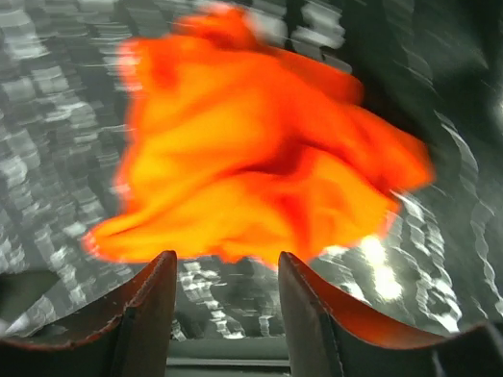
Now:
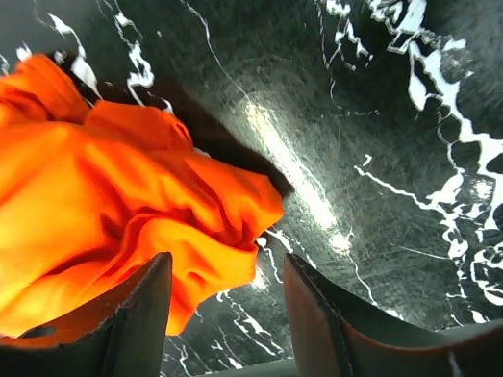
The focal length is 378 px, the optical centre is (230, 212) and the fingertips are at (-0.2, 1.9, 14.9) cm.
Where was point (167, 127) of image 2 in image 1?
[345, 83]
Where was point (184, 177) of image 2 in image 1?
[354, 126]
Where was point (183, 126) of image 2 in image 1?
[359, 85]
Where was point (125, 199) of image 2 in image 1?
[304, 130]
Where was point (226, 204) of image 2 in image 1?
[383, 157]
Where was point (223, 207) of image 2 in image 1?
[380, 158]
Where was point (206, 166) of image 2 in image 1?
[373, 122]
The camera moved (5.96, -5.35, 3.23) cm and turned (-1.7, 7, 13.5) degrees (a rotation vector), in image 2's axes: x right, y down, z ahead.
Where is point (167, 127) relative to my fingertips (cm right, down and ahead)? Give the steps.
Match in image 1: (345, 83)
Lens distortion: small
Corrected for the turn = (345, 83) rotated by (1.7, -7, -13.5) degrees = (264, 56)
Parallax in x = 264 - 167 = 97 px
Pixels from centre = 264 - 230 = 34 px
Depth = (focal length * move right - pixels from centre * move ahead) / parallax = (378 * 5.96 - 34 * 3.23) / 97 = (2252.88 - 109.82) / 97 = 2143.06 / 97 = 22.1 cm
Right of the camera = (x - centre x) * depth / focal length = (167 - 230) * 22.1 / 378 = -3.7 cm
Down from the camera = (y - centre y) * depth / focal length = (127 - 212) * 22.1 / 378 = -5.0 cm
From the fingertips = (right, down, depth) - fingertips = (-3.7, -5.0, 22.1) - (-0.2, 1.9, 14.9) = (-3.5, -6.9, 7.2) cm
Would closing now pinch that exact spot? no
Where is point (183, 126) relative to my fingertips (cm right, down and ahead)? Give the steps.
Match in image 1: (359, 85)
Lens distortion: small
Corrected for the turn = (359, 85) rotated by (1.7, -7, -13.5) degrees = (277, 55)
Parallax in x = 277 - 183 = 94 px
Pixels from centre = 277 - 230 = 47 px
Depth = (focal length * move right - pixels from centre * move ahead) / parallax = (378 * 5.96 - 47 * 3.23) / 94 = (2252.88 - 151.81) / 94 = 2101.07 / 94 = 22.4 cm
Right of the camera = (x - centre x) * depth / focal length = (183 - 230) * 22.4 / 378 = -2.8 cm
Down from the camera = (y - centre y) * depth / focal length = (126 - 212) * 22.4 / 378 = -5.1 cm
From the fingertips = (right, down, depth) - fingertips = (-2.8, -5.1, 22.4) - (-0.2, 1.9, 14.9) = (-2.6, -7.0, 7.5) cm
Would closing now pinch that exact spot? no
